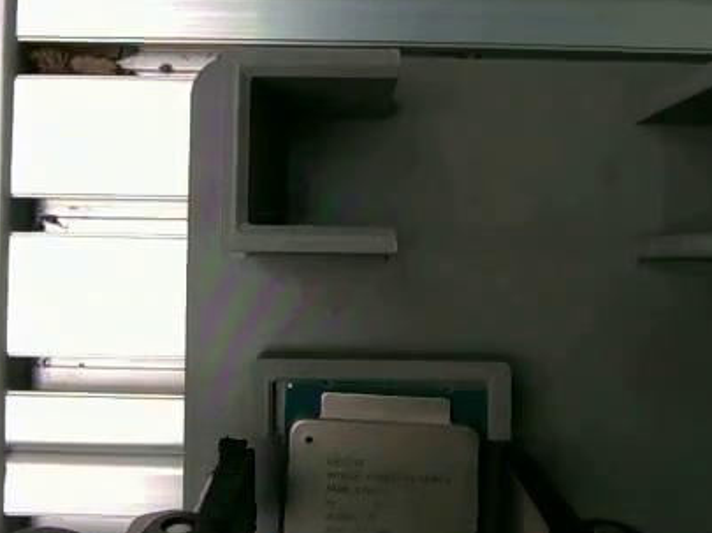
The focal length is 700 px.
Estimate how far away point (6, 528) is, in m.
0.174
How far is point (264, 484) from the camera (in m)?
0.152
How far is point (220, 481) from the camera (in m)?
0.133
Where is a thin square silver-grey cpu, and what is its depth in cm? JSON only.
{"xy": [382, 495], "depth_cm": 15.0}
